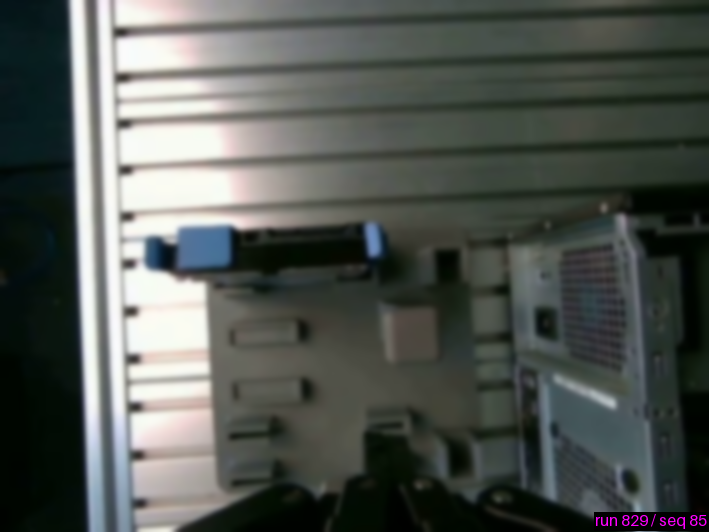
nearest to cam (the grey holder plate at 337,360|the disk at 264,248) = The disk.
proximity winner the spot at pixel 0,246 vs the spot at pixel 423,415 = The spot at pixel 423,415.
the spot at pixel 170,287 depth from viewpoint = 15.0 in.
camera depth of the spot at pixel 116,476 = 14.7 in.
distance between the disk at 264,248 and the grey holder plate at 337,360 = 6.8 in.
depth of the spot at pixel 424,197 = 15.3 in.
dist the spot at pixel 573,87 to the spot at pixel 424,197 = 6.5 in.
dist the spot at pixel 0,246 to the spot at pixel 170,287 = 44.7 in.
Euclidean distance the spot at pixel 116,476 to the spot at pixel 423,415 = 10.2 in.
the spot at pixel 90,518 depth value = 14.5 in.
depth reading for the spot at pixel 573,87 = 15.5 in.
